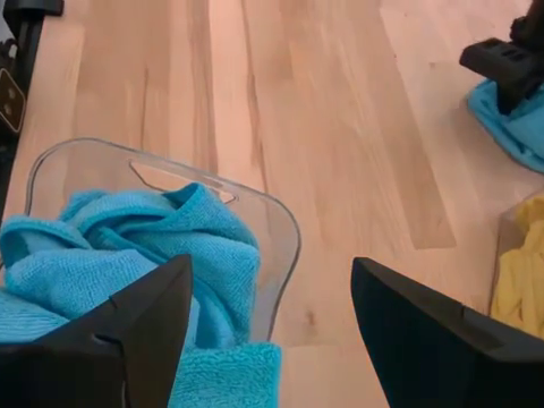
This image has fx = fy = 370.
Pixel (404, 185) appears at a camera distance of 39.8 centimeters.
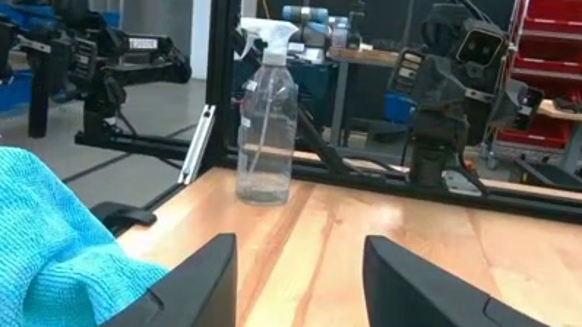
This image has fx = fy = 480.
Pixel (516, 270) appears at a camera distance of 56.1 centimeters.
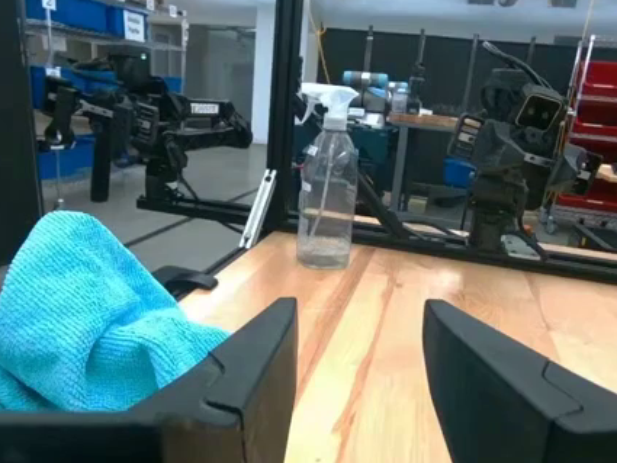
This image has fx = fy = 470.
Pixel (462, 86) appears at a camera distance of 416.4 centimeters.
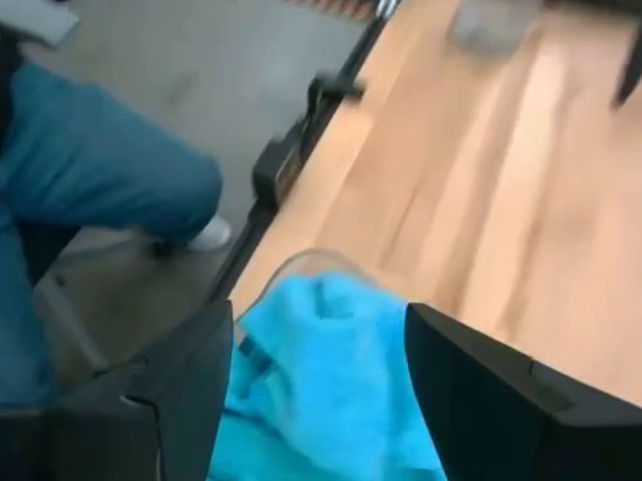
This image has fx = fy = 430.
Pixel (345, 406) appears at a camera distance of 18.3 centimeters.
